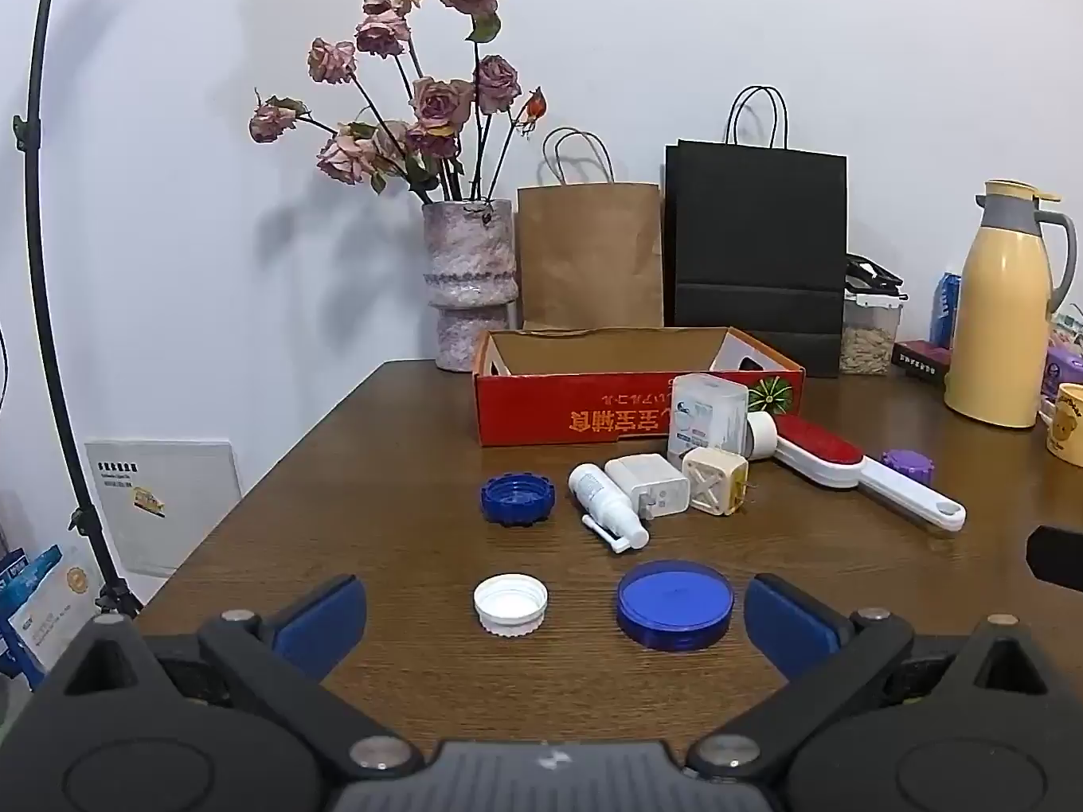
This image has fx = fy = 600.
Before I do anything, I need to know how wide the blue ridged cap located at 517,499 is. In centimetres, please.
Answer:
Just about 5.5cm.
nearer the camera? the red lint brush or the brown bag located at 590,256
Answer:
The red lint brush is in front.
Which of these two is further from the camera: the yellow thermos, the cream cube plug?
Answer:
The yellow thermos is farther.
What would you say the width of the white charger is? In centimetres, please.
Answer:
Around 5.9cm across.
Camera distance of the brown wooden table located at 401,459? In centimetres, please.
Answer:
Somewhere near 54.1cm.
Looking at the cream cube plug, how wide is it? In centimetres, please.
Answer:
Something like 4.5cm.
